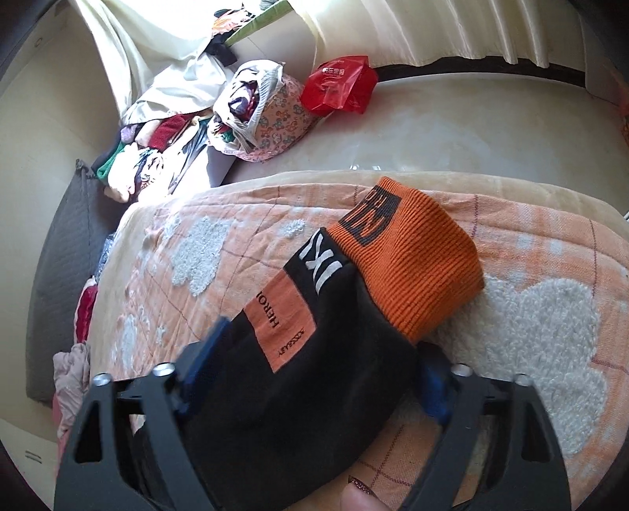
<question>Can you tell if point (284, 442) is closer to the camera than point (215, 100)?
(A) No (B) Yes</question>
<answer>B</answer>
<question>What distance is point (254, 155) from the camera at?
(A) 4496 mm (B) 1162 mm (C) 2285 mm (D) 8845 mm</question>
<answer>B</answer>
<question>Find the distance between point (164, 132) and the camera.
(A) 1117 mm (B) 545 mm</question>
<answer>A</answer>
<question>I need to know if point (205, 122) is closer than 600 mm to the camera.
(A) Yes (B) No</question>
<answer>B</answer>
